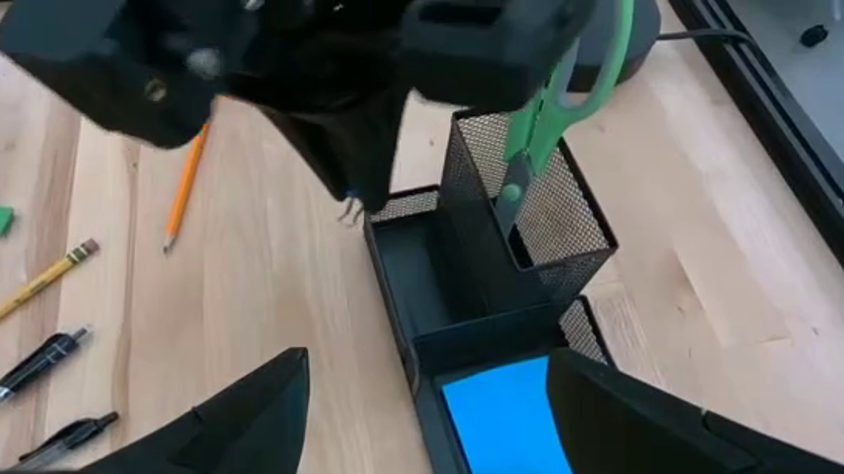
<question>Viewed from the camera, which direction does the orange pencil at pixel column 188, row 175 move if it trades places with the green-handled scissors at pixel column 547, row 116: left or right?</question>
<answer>right</answer>
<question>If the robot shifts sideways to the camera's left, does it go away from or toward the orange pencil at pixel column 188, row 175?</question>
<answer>toward</answer>
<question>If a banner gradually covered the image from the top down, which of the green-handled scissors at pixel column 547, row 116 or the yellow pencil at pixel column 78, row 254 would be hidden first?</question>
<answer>the green-handled scissors</answer>
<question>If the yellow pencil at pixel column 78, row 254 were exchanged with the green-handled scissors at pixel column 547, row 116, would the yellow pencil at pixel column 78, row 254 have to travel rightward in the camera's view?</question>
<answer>yes</answer>
